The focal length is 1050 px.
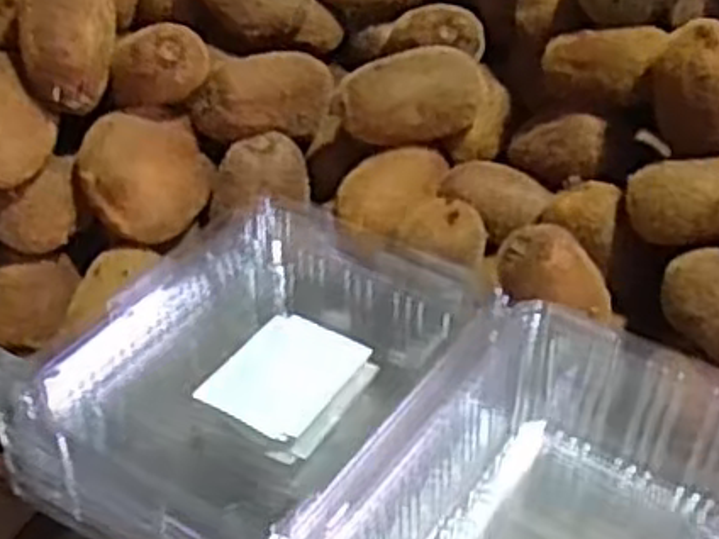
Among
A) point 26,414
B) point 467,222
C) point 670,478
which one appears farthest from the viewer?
point 467,222

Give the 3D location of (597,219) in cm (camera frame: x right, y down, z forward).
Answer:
(10.2, -2.2, 45.6)

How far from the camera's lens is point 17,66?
469 mm

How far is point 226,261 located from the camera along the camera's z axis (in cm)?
46.9

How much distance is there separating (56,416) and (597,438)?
21.5cm

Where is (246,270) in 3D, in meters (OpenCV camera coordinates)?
(-0.051, 0.000, 0.474)

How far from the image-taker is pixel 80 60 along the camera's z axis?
460 mm

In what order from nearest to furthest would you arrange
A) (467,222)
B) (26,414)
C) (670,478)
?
(26,414), (670,478), (467,222)

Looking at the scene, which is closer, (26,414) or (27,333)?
(26,414)

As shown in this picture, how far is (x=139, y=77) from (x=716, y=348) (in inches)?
10.67

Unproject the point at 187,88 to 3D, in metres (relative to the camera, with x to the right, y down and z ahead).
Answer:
(-0.079, -0.083, 0.477)

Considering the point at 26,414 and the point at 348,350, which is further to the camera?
the point at 348,350

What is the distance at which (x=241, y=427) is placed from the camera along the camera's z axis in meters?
0.405

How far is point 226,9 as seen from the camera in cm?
51.6

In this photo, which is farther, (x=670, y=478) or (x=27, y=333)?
(x=27, y=333)

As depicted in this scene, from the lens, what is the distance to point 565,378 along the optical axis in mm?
434

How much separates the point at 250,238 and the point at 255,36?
0.115m

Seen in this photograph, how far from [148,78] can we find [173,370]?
133 millimetres

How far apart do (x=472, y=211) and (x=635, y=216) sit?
0.071m

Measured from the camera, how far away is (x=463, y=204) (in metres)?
0.475

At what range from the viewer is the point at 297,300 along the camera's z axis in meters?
0.479

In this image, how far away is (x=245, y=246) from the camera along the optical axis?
47.5 cm

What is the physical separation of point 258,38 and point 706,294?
0.250 metres
